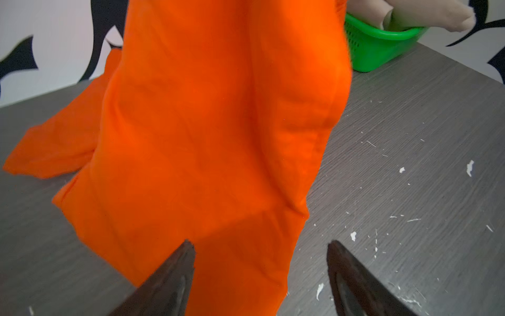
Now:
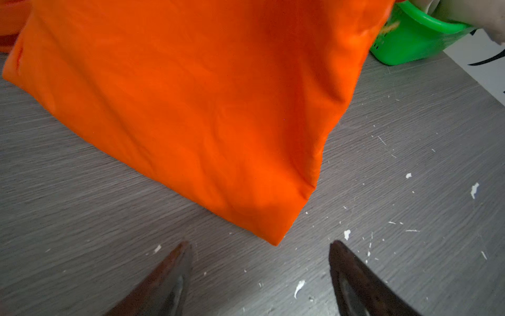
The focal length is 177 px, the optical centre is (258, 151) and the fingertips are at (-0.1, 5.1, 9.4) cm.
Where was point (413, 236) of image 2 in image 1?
[416, 225]
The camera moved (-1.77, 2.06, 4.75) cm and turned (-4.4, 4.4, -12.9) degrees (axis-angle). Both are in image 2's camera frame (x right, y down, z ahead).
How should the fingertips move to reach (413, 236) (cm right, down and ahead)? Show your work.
Same point in image 1: (416, 225)
Lens distortion: small
Without the rotation = (416, 225) rotated by (4.4, -4.4, 12.9) degrees = (372, 235)
Shift in x = 372 - 413 = -41 px
Pixels from centre = 372 - 258 = 114 px
Depth = (focal length * move right - pixels from centre * move ahead) / shift = (177 * (-1.77) - 114 * 4.75) / (-41) = (-313.29 - 541.5) / (-41) = -854.79 / (-41) = 20.8 cm
Right of the camera ≈ 18.3 cm
Down from the camera ≈ 9.4 cm
From the fingertips = (right, down, depth) - fingertips = (18.3, 9.4, 20.8) - (-0.1, 5.1, 9.4) = (18.4, 4.3, 11.4) cm
Between the fingers? no
